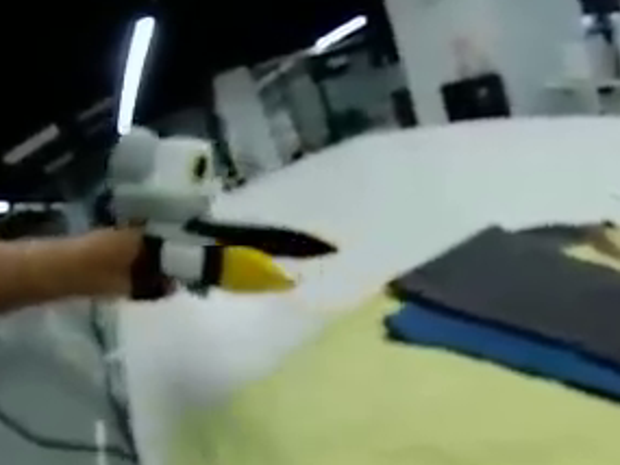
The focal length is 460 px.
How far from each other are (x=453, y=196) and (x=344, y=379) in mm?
392

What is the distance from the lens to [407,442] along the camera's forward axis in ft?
0.769

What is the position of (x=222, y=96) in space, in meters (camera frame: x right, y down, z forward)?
(-1.180, -1.742, 5.618)

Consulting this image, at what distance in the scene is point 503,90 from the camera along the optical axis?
8.711 feet

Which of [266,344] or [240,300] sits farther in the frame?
[240,300]

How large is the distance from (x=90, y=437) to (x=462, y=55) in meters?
3.168

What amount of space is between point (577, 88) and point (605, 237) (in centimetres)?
256.1

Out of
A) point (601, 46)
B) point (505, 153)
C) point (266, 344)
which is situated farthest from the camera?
point (601, 46)

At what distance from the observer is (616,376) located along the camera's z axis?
20.7 centimetres

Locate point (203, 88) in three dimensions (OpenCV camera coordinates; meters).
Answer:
(-1.419, -1.839, 5.494)

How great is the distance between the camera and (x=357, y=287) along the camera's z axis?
18.30 inches

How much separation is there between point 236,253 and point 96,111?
5419 millimetres

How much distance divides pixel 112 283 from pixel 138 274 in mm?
25

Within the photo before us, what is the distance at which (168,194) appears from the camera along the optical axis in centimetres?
34.4

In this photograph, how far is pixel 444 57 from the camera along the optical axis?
3.069 m

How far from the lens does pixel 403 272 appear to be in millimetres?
456

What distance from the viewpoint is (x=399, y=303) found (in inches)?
15.33

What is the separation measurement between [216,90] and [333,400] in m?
5.748

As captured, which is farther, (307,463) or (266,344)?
(266,344)

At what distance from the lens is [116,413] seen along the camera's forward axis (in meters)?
0.442

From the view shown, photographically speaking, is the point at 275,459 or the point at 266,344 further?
the point at 266,344

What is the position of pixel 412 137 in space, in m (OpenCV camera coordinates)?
(0.301, -0.302, 1.394)

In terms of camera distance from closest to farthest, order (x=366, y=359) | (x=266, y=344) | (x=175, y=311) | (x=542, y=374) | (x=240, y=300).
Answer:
(x=542, y=374) → (x=366, y=359) → (x=266, y=344) → (x=240, y=300) → (x=175, y=311)
